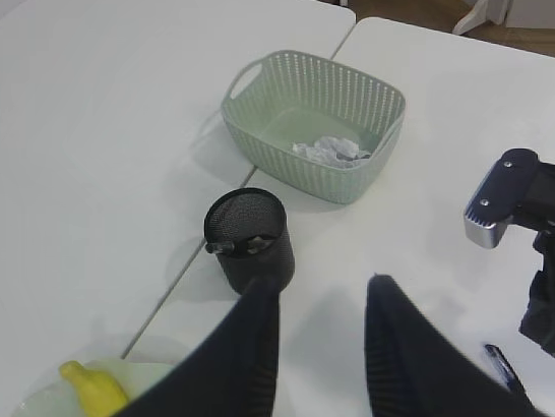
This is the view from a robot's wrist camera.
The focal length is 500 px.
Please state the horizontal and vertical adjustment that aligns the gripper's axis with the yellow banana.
Shift it 7.6 inches left and 10.8 inches down.
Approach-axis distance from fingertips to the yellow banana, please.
Approximately 9.9 inches.
